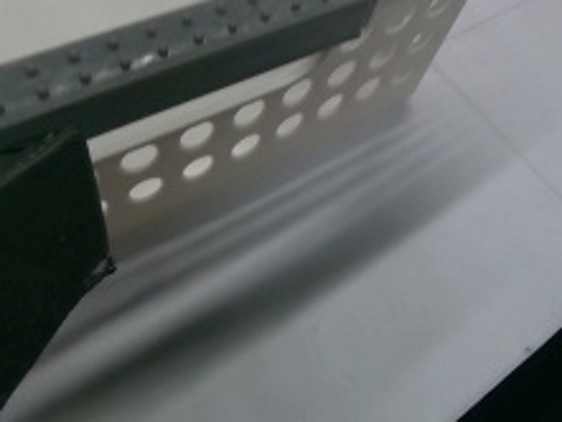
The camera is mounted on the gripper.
Q: Where along the depth axis is pixel (13,105), counting from the camera in centimetres?
A: Somewhere near 8.2 cm.
Q: Distance between pixel (486,212) and pixel (72,49) please
[centimetres]
A: Somewhere around 13.9 cm.
Q: Range to pixel (278,369) in centimetres?
A: It's roughly 15.0 cm from the lens.
Q: How far is pixel (13,105) away from pixel (278,369) in centimetres?
A: My estimate is 9.7 cm.
Q: How far is pixel (364,397) from me, looking through this camera in centimetres?
A: 14.8 cm.
Q: Does the camera see pixel (102,410) at a greater distance than pixel (72,49)? Return a boolean.
A: true
Q: Camera-to-pixel (486,212) range in centimetres?
A: The camera is 17.9 cm from pixel (486,212).
